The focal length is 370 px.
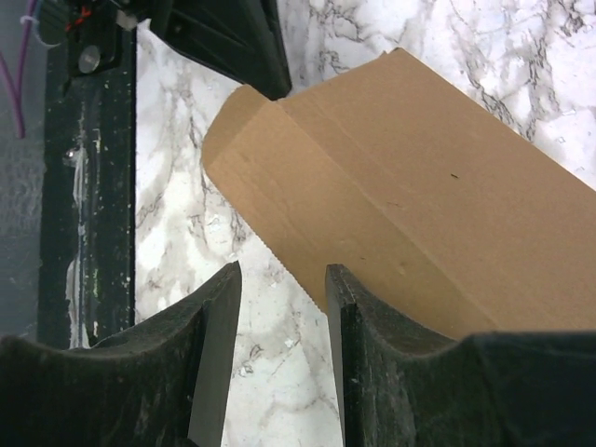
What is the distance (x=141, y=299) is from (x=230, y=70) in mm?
217

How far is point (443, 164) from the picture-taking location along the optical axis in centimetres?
15.8

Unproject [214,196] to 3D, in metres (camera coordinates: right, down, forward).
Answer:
(-0.072, -0.024, 0.309)

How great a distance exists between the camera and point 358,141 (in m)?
0.160

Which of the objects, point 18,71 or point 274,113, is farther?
point 18,71

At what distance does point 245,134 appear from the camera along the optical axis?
172 millimetres

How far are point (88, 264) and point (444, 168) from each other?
13.58 inches

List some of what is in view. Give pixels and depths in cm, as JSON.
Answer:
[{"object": "box", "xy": [400, 185], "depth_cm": 14.9}]

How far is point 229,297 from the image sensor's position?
0.392ft

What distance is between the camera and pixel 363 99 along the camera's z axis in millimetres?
177

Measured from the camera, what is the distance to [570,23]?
22.2cm

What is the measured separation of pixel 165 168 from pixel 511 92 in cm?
27.9

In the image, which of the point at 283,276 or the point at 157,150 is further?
the point at 157,150

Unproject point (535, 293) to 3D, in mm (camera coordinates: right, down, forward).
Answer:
(85, 25, 131)

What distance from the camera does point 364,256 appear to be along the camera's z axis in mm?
143

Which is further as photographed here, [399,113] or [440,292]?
[399,113]

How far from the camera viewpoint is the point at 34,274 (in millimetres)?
385

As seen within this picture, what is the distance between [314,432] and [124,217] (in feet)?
0.827
